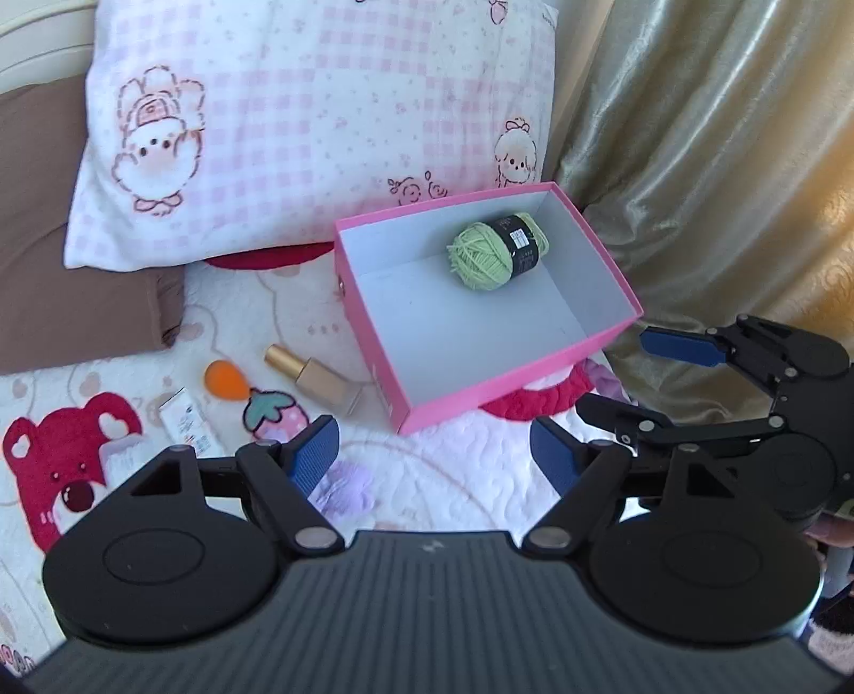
- Sweeping the green yarn ball away from the gold-capped bottle seen at (315, 385) means moving it which way in the image, left or right?
- right
- If the green yarn ball were moved to the other side of the orange sponge, which way would it travel in the picture, right or left?
- left
- If an object at the centre and the orange sponge were listed from right to left, would the orange sponge be listed before or after the centre object?
- after
- Suppose a robot drags the small white carton seen at (187, 427) a little to the right. Relative to the image, is that away from the centre or toward the centre?
- toward the centre
